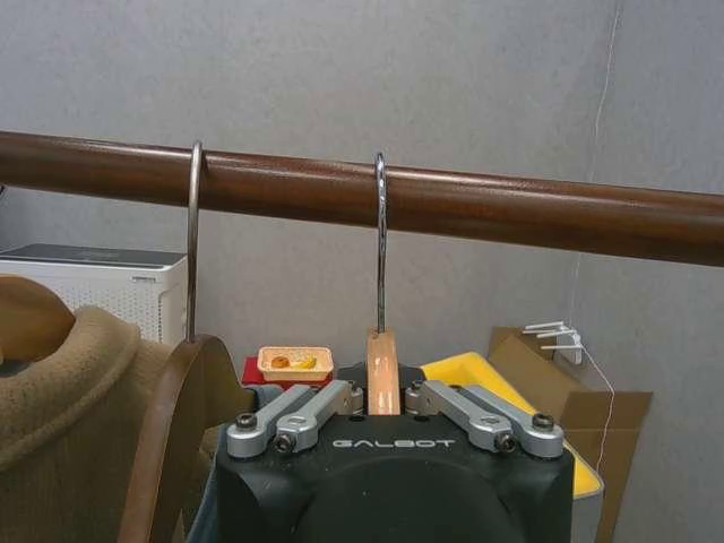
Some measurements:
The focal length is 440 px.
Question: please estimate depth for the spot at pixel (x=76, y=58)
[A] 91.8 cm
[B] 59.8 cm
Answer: [A] 91.8 cm

